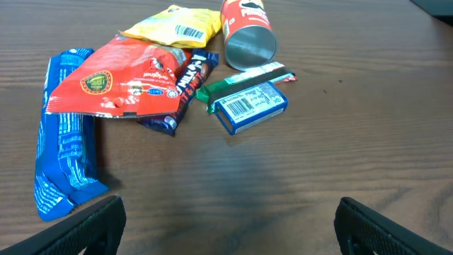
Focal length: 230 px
Zoomed in at the top of this image and scrolling down, which of the can located at (249, 35) or the blue packet located at (68, 185) comes into view first? the can
Imagine wiping the image blank with a sideways stroke beginning at the right border. Does the blue packet located at (68, 185) vanish ahead of the centre point? no
Passing an item from the spot of the blue packet located at (68, 185) to the spot of the can located at (249, 35), which image direction does it move: left or right? right
If objects were handed over in order from the top of the image to the bottom, which of the blue packet located at (68, 185) or the can located at (249, 35) would be handed over last? the blue packet
